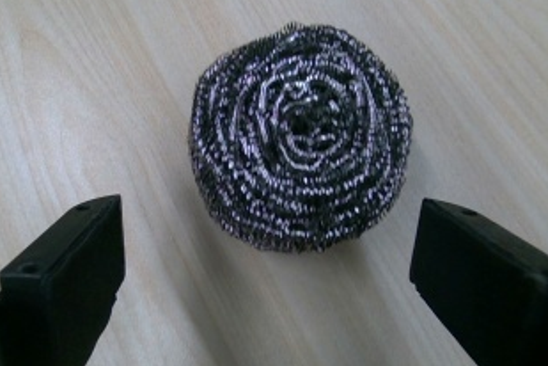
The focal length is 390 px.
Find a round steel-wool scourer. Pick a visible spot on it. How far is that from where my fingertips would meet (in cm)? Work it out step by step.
Where the fingertips would meet: at (260, 210), depth ≈ 11.2 cm
Round steel-wool scourer: at (302, 121), depth ≈ 9.2 cm
Forward = object depth - fingertip depth = 9.2 - 11.2 = -2.0 cm
Right of the fingertips ≈ 0.8 cm
Down from the fingertips ≈ -2.2 cm
Distance = √(forward² + right² + down²) = √((-2.0)² + 0.8² + (-2.2)²) = 3.1 cm
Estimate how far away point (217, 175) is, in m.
0.095
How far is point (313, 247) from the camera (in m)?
0.095
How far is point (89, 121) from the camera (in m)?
0.136
